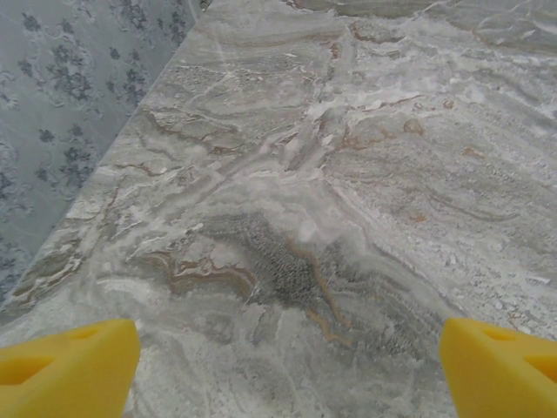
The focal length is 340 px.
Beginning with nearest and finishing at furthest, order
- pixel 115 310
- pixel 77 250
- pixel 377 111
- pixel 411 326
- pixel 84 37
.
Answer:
pixel 411 326 → pixel 115 310 → pixel 77 250 → pixel 377 111 → pixel 84 37

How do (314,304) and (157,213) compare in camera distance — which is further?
(157,213)

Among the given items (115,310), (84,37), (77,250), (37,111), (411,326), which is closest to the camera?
(411,326)

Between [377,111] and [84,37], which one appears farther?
[84,37]

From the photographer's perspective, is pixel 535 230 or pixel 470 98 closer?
pixel 535 230

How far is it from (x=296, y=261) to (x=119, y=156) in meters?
0.18

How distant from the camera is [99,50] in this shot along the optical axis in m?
0.36

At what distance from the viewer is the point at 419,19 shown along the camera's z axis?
30.9 centimetres

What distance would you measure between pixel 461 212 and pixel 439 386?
9.8 cm

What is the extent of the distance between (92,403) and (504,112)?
27.7 centimetres

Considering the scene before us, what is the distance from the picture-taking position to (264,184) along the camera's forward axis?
0.24m

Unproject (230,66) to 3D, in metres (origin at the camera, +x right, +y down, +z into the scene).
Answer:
(-0.044, -0.134, 0.319)

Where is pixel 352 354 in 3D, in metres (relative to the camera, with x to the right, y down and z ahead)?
(0.037, 0.072, 0.168)

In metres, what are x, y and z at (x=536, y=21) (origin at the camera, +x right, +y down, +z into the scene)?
(0.215, -0.155, 0.280)

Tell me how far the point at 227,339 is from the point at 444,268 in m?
0.12

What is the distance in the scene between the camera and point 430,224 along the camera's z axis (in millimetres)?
199

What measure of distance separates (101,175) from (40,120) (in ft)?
0.35

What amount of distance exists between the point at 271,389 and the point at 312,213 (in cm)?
10.2

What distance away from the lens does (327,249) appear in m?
0.20

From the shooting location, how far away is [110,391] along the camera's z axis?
3.14 inches

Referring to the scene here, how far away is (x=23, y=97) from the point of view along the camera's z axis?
297 millimetres

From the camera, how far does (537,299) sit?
168 mm

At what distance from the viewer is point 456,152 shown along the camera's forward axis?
8.78 inches
